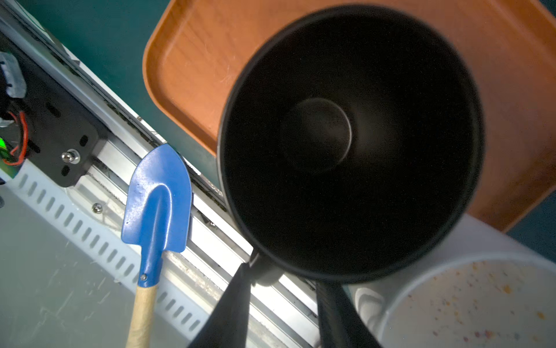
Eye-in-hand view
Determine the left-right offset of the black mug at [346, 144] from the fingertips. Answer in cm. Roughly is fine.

5 centimetres to the right, approximately.

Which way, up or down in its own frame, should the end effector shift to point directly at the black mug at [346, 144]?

It's up in the gripper's frame.

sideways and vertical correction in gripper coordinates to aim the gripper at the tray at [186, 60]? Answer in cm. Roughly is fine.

Shift 8 centimetres to the left and 8 centimetres up.

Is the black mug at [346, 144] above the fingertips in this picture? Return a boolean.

True.

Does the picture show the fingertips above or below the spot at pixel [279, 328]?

The fingertips appear above the spot at pixel [279, 328] in the picture.

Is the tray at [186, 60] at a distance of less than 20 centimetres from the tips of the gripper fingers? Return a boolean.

True

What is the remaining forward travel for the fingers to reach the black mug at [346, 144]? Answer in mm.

80 millimetres.

